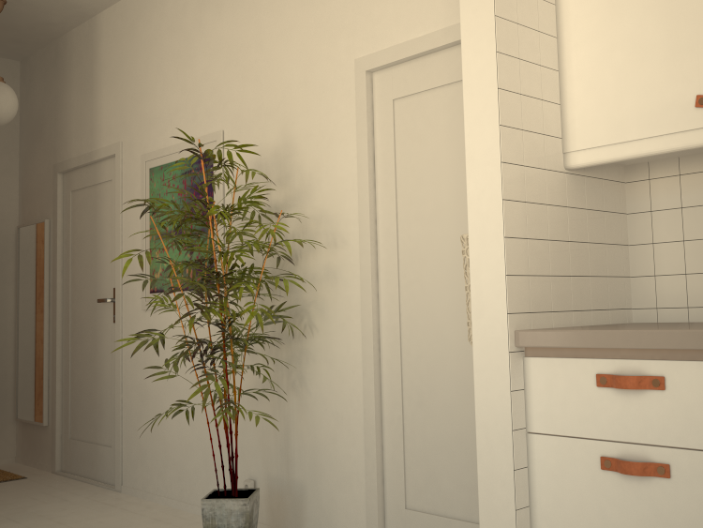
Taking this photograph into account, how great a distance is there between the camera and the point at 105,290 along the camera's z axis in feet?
16.9

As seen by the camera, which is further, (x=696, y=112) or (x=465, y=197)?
(x=465, y=197)

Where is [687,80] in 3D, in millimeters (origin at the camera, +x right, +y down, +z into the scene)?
(834, -456, 2012)

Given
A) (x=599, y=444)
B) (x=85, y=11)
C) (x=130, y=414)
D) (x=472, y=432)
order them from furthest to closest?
(x=85, y=11)
(x=130, y=414)
(x=472, y=432)
(x=599, y=444)

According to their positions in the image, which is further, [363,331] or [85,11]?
[85,11]

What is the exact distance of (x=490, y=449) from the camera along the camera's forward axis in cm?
211

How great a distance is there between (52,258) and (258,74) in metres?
2.47

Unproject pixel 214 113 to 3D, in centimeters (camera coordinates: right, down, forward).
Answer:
(-70, -77, 423)

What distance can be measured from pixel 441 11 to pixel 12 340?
4.33 meters

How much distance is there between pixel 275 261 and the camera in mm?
3826

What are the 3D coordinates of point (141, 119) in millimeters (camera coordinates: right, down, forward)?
(-1206, -830, 4809)

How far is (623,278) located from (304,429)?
1702 mm

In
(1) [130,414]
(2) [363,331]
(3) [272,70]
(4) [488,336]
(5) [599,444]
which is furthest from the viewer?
(1) [130,414]

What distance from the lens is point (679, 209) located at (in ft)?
7.78

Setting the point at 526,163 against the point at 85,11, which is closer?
the point at 526,163

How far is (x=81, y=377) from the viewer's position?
17.7 feet

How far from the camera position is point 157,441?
15.0 ft

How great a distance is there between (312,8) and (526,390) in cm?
222

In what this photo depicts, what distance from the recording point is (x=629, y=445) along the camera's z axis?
188 cm

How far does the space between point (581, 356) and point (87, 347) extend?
4.02 metres

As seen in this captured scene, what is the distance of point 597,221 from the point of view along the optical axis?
2382 millimetres

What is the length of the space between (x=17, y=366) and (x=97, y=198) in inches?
60.6

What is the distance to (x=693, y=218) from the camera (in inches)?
92.1
